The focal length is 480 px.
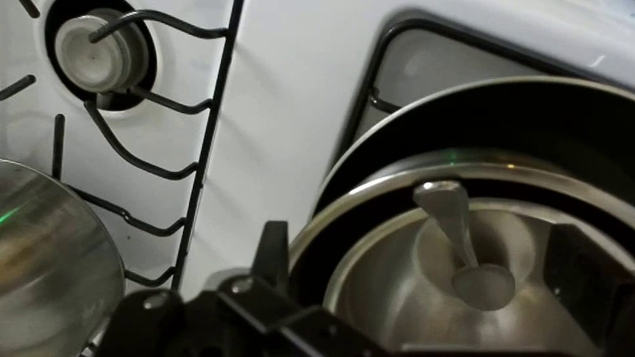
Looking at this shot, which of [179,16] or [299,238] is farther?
[179,16]

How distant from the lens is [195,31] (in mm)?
328

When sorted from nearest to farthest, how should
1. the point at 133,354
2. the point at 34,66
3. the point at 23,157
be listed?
the point at 133,354
the point at 34,66
the point at 23,157

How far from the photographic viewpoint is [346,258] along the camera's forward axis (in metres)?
0.26

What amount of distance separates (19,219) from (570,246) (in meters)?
0.39

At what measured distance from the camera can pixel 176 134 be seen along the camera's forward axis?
1.347 ft

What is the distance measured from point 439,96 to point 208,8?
0.20 metres

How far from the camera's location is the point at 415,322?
0.33 m

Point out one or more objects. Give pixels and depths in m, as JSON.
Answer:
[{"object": "stove", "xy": [288, 73], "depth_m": 0.353}, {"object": "steel pot", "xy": [374, 278], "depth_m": 0.321}, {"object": "steel kettle", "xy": [12, 270], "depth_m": 0.363}, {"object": "metal spoon", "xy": [481, 286], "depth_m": 0.328}]

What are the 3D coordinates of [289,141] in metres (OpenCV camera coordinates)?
(-0.022, -0.028, 0.373)

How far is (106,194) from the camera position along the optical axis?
0.46m

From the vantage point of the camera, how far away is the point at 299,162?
1.241 feet

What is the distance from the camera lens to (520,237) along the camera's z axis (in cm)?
31.3

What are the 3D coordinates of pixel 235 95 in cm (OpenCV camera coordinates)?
(-6.3, -6.3, 37.0)

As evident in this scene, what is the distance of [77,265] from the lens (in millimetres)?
395

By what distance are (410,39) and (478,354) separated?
0.27 metres

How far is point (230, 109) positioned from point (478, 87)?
0.19m
